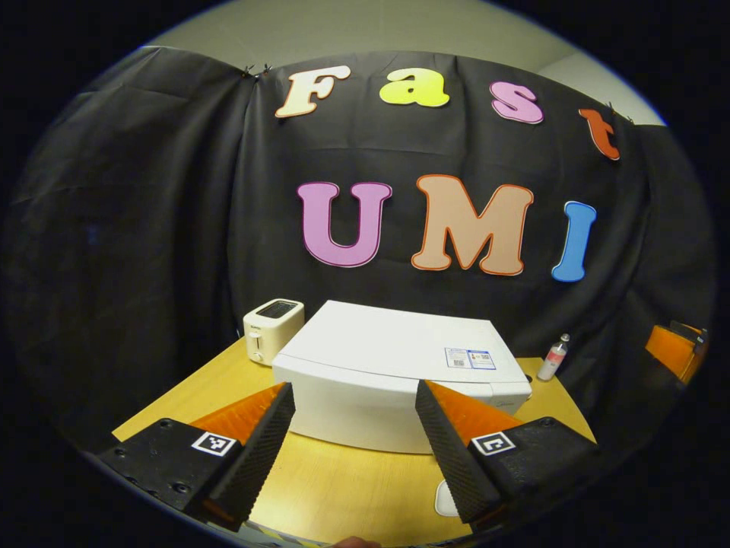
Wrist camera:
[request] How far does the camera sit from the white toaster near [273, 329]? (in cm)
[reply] 63.0 centimeters
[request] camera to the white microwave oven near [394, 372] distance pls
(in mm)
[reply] 332 millimeters
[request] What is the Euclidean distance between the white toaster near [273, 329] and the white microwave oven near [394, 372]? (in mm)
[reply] 423 millimeters
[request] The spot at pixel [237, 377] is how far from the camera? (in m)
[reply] 0.560 meters
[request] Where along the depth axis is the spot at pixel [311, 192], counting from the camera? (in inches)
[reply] 31.4 inches
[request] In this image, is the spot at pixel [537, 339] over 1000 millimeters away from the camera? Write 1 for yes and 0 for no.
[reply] 0
